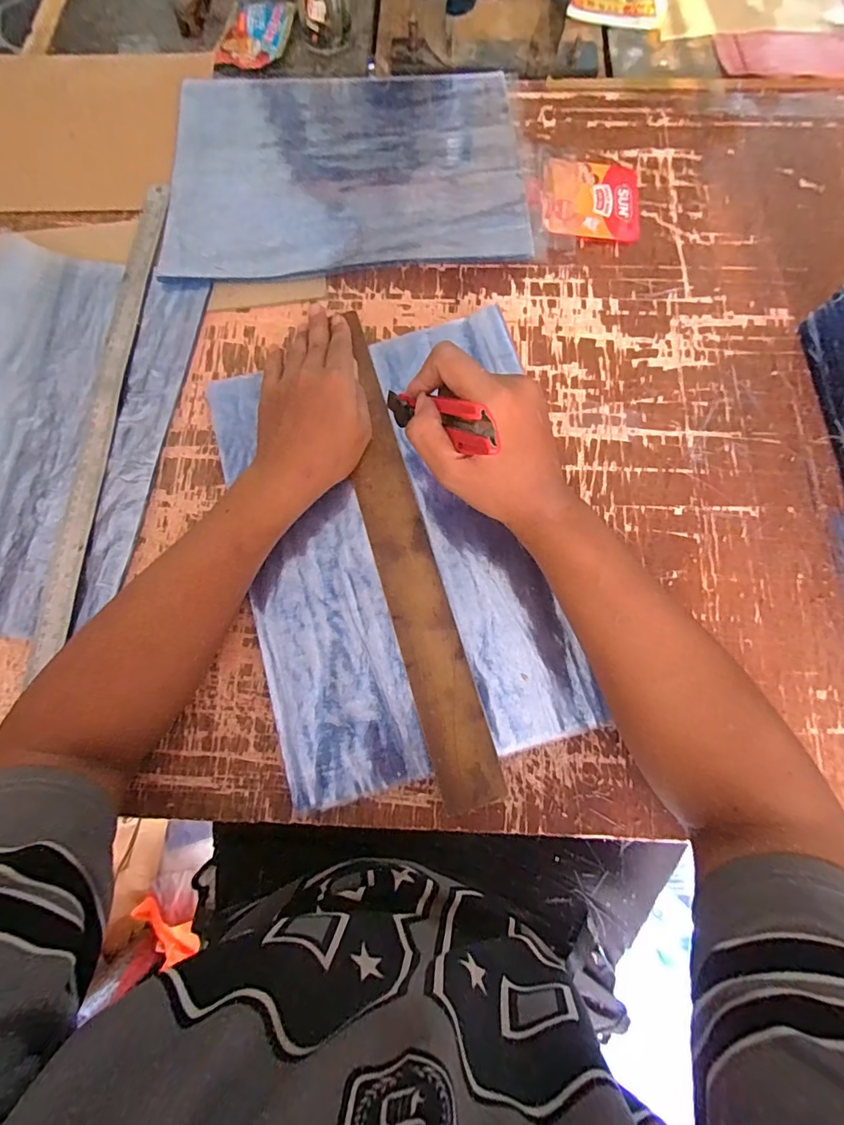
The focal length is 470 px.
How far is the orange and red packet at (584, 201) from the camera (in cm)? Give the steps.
Opposite edges: (541, 201), (638, 201)
True span ≈ 10.0 cm
Span in pixels = 638 - 541 = 97 px
Distance from the camera = focal length · true span / span in pixels = 470 · 10.0 / 97 = 48.5 cm
